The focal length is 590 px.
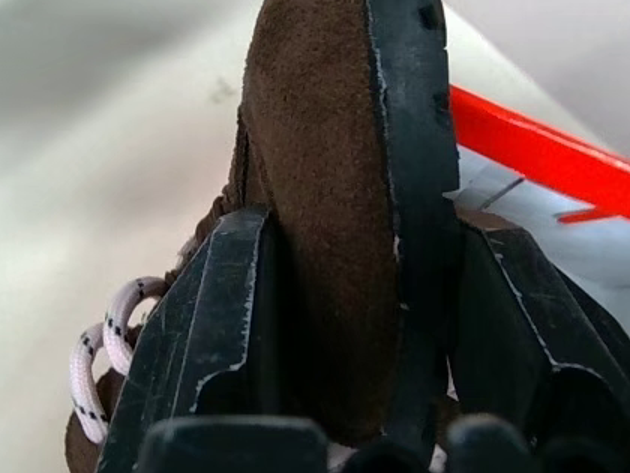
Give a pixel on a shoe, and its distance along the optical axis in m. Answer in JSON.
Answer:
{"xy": [344, 189], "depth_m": 0.084}

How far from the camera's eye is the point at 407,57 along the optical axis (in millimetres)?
81

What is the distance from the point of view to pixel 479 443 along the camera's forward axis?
0.187 feet

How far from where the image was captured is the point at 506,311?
0.071 metres

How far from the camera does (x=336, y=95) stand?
0.276ft

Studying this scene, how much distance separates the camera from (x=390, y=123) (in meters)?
0.080

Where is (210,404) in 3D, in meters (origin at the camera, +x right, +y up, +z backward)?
(-0.011, -0.017, -0.061)

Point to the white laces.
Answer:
(98, 346)

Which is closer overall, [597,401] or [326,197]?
[597,401]

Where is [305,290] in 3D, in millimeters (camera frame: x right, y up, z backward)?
(-2, -8, -93)

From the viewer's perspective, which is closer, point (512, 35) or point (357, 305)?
point (357, 305)

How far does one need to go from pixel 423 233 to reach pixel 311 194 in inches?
0.70

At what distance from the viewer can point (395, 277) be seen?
83 mm

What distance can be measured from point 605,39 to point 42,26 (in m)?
0.265

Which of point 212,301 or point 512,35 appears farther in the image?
point 512,35

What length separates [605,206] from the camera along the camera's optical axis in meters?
0.155

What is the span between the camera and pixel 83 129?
0.244 metres

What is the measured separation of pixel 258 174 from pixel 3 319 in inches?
6.46

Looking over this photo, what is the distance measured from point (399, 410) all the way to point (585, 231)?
4.14 inches
